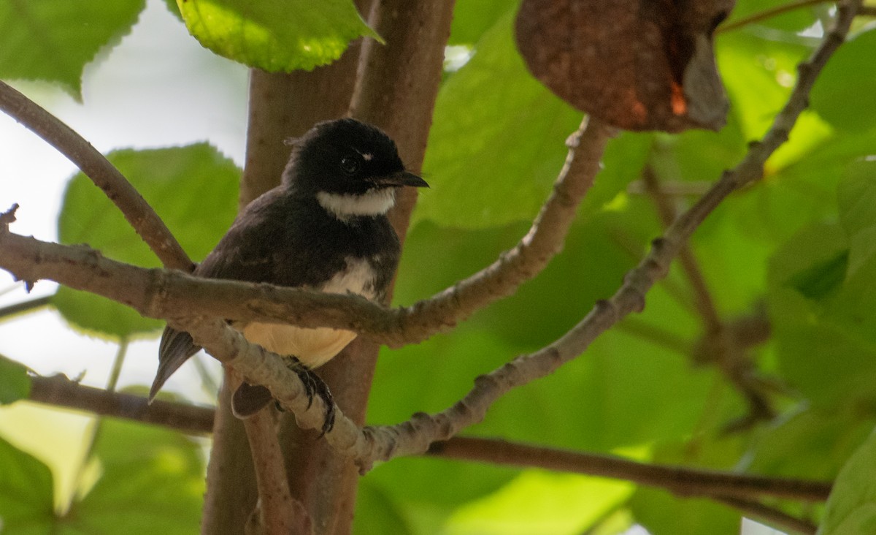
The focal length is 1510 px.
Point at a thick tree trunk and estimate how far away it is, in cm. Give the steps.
Position in the image: (258, 177)
Edges: (214, 532), (363, 1)
Size in pixels = sqrt((363 - 214)^2 + (532 - 1)^2) = 552 px
Real size ≈ 19.6 cm
Depth = focal length * real size / size in pixels = 1510 * 19.6 / 552 = 53.6 cm
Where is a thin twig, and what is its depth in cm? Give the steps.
Position in the image: (459, 449)
Edges: (36, 394), (827, 492)
Size in pixels = sqrt((827 - 36)^2 + (492 - 394)^2) = 797 px
Real size ≈ 29.7 cm
Depth = focal length * real size / size in pixels = 1510 * 29.7 / 797 = 56.3 cm
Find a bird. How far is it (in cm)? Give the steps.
Position in the image: (309, 249)
Edges: (233, 409), (377, 128)
Size in pixels = sqrt((377 - 233)^2 + (409 - 128)^2) = 316 px
Real size ≈ 11.7 cm
Depth = focal length * real size / size in pixels = 1510 * 11.7 / 316 = 55.9 cm
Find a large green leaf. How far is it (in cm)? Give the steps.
Position in the image: (506, 143)
Edges: (429, 136), (644, 153)
Size in pixels = sqrt((644 - 429)^2 + (153 - 136)^2) = 216 px
Real size ≈ 7.7 cm
Depth = focal length * real size / size in pixels = 1510 * 7.7 / 216 = 53.8 cm
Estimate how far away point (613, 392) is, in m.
0.70
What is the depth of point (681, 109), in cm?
37.5
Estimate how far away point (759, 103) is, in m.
0.68
